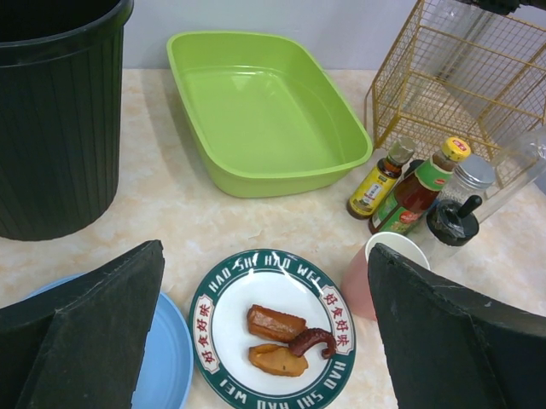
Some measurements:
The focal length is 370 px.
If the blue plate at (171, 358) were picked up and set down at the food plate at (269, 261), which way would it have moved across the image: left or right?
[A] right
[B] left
[A] right
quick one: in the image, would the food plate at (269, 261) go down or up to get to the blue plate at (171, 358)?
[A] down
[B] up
[A] down
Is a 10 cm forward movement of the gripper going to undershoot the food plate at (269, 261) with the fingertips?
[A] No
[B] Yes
[B] Yes
